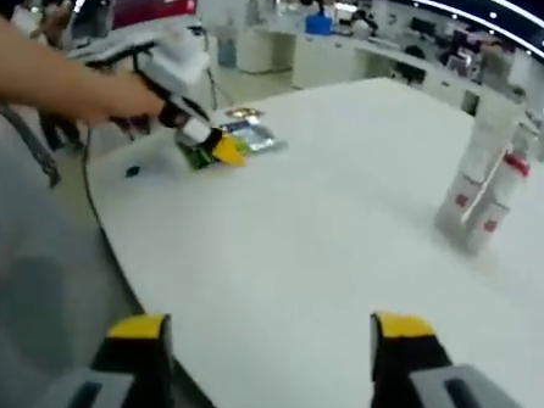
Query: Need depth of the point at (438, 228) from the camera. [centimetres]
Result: 27.9
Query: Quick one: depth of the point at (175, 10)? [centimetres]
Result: 40.2
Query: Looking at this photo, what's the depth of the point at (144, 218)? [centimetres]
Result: 26.6
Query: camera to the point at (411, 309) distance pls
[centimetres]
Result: 19.8
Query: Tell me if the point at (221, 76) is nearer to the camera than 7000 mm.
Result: yes
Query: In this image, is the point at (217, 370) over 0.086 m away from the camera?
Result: yes
